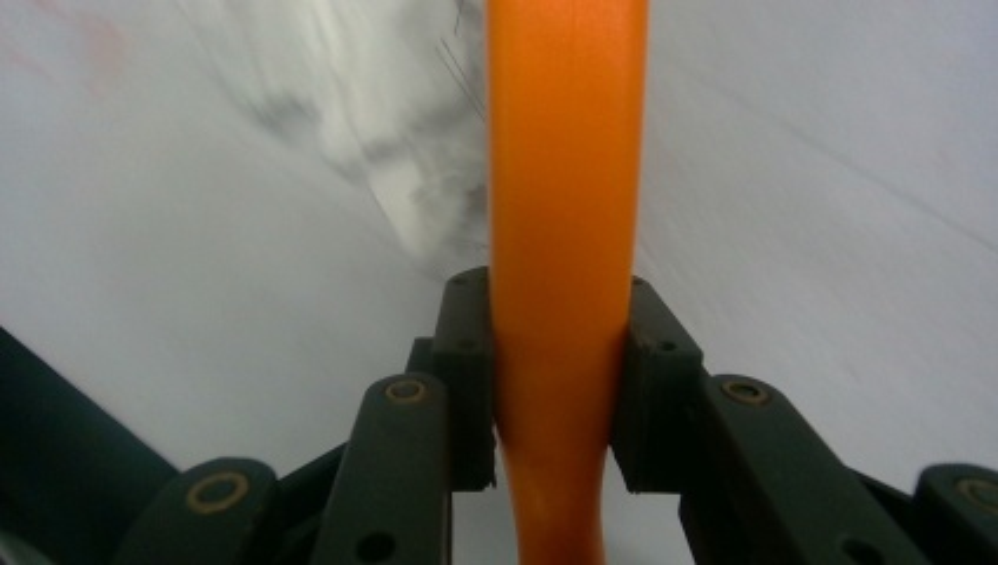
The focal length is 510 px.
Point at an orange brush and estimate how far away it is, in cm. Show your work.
Position in the image: (566, 198)
Edges: (490, 282), (629, 282)
Span in the image = 629 - 490 = 139 px
Actual span: about 2.2 cm
Distance = focal length * actual span / span in the image = 510 * 2.2 / 139 = 8.1 cm
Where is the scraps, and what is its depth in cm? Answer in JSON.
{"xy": [403, 154], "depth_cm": 16.0}
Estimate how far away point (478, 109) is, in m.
0.154
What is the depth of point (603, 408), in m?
0.086
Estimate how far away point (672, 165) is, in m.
0.148
